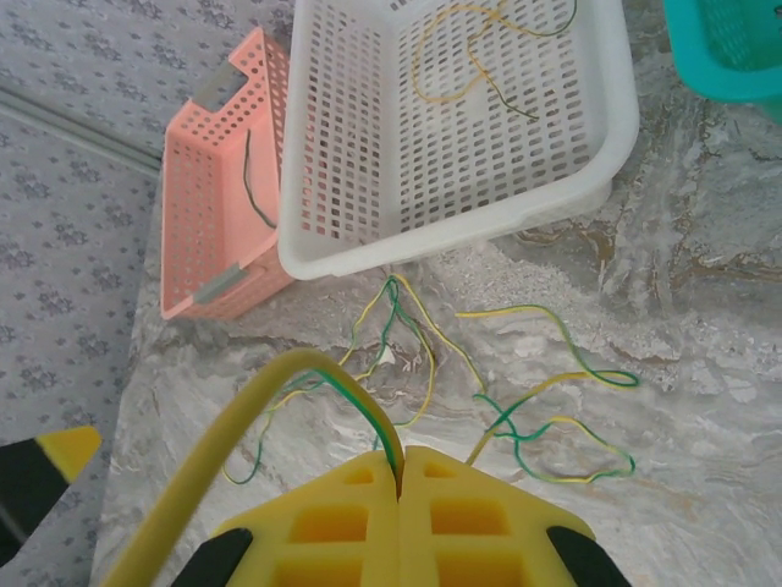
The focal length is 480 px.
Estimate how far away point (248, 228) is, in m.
0.603
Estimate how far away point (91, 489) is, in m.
0.734
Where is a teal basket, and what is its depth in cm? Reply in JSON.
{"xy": [726, 42], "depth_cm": 24.2}
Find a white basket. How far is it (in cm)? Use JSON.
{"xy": [395, 177], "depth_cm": 45.4}
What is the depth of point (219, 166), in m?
0.677
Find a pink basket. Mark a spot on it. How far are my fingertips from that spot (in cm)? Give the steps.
Where the fingertips would meet: pixel (398, 474), depth ≈ 9.3 cm
Pink basket: pixel (221, 245), depth ≈ 62.6 cm
Ahead = object depth − fingertip depth = 62.6 − 9.3 = 53.3 cm
Right of the fingertips ≈ -22.6 cm
Down from the fingertips ≈ -10.0 cm
Straight-line distance = √(ahead² + right² + down²) = √(53.3² + (-22.6)² + (-10.0)²) = 58.8 cm
